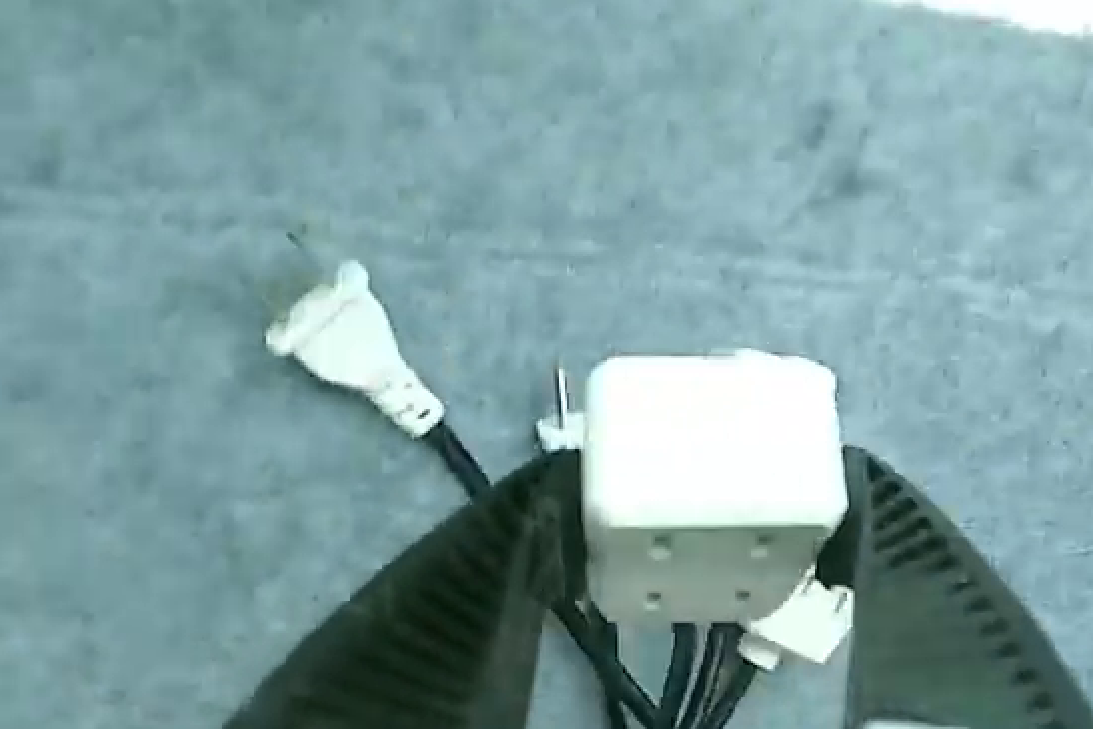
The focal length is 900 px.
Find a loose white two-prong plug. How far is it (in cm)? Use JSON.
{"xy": [343, 345], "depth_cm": 19.1}
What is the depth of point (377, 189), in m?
0.200
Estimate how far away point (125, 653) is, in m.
0.195
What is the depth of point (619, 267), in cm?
22.0
